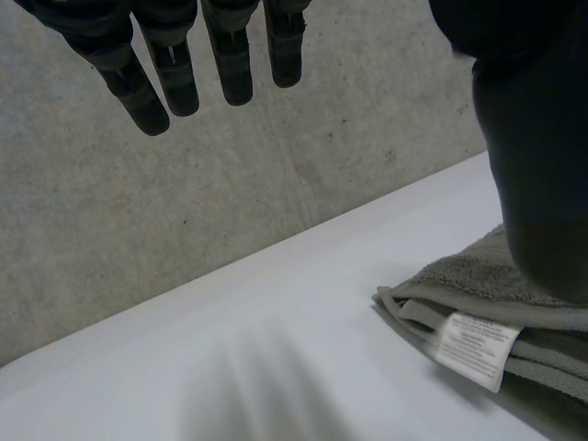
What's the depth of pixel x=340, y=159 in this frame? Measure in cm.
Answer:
70.1 centimeters.
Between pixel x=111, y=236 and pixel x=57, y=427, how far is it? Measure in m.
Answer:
0.316 meters.
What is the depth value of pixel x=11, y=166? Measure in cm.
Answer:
53.3 centimeters.
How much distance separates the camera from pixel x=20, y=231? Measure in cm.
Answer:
54.6 centimeters.
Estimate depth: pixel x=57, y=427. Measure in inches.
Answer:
13.1 inches.
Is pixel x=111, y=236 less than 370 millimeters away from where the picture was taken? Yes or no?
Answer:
No.
